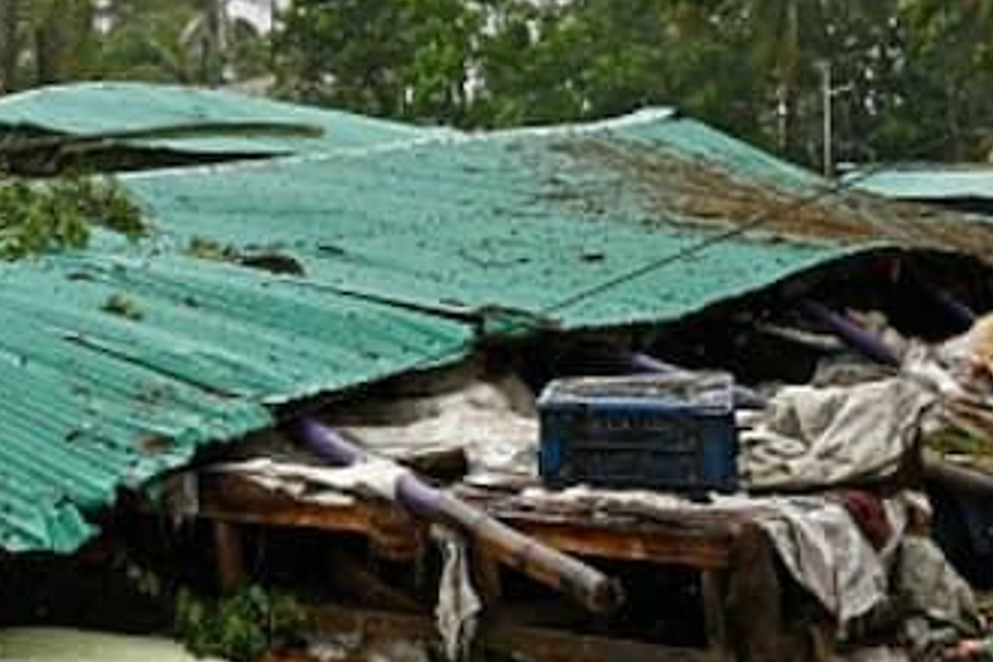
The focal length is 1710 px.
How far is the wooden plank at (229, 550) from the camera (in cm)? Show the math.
Endpoints: (222, 519), (229, 590)
True span: about 31.0 cm
Span in pixels = sqrt((229 - 222)^2 + (590 - 519)^2) = 71 px
Distance from the camera = focal length * true span / span in pixels = 1710 * 31.0 / 71 = 746.6 cm
